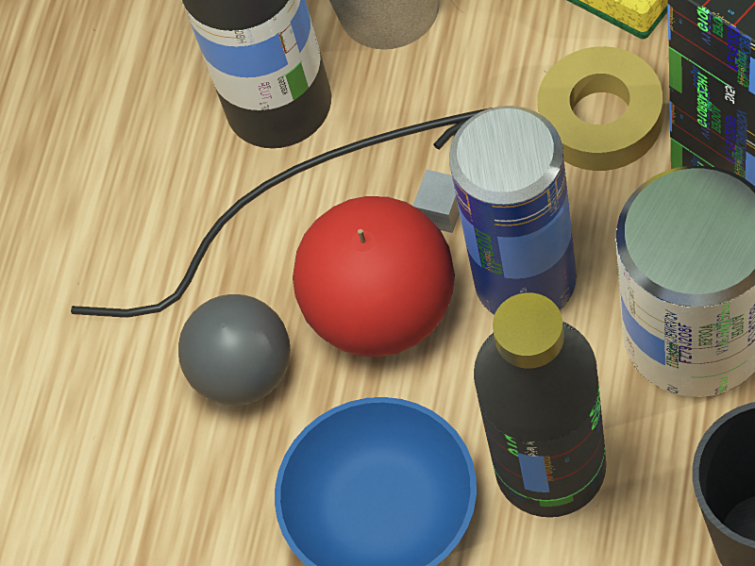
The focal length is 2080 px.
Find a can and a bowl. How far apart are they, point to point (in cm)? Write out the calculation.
Can: at (513, 206), depth ≈ 95.7 cm
Bowl: at (376, 487), depth ≈ 103.6 cm
Difference in the image plane ≈ 15.1 cm
Depth difference = 103.6 - 95.7 = 7.9 cm
Distance = sqrt(difference in the image plane^2 + depth difference^2) = sqrt(15.1^2 + 7.9^2) = 17.0 cm
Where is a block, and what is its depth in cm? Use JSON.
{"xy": [438, 200], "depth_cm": 108.7}
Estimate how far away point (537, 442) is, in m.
0.937
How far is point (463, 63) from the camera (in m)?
1.148
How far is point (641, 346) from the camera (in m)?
1.013
